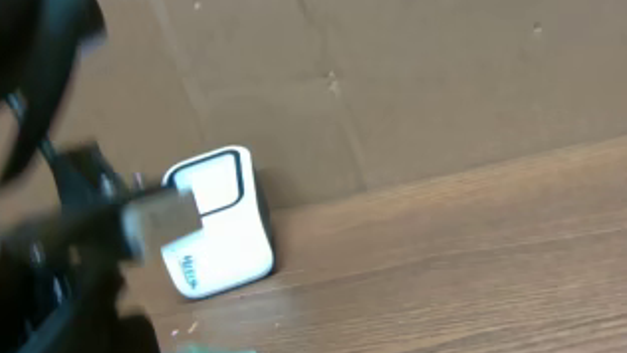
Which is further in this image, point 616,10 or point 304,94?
point 304,94

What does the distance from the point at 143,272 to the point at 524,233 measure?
0.383m

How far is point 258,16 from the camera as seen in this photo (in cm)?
61.1

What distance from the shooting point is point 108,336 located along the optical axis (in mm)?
213

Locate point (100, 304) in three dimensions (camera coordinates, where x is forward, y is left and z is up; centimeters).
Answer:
(21.2, 6.9, -4.2)

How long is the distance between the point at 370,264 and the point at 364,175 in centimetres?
15.2

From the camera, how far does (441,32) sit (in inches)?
22.69

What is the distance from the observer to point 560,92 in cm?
57.3

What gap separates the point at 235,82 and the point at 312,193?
0.138 metres

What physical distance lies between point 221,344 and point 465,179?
0.276 meters

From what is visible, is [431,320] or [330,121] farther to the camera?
[330,121]

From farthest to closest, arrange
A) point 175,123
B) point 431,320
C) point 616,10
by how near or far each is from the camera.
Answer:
point 175,123
point 616,10
point 431,320

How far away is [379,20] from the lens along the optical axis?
58.4 cm

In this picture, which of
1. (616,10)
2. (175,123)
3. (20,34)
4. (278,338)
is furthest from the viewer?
(175,123)

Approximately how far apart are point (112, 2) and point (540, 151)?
43.3 cm

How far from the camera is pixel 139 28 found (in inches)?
25.34

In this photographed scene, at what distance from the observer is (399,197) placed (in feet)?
2.042

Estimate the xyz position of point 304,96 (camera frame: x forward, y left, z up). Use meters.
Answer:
(0.634, 0.007, 0.077)

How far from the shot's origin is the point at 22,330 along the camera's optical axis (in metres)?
0.208

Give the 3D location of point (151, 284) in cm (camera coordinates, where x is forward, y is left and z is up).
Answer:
(63.2, 15.5, -10.5)

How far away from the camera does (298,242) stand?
606mm

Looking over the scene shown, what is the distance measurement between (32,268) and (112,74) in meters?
0.488

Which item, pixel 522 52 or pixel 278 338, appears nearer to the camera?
pixel 278 338
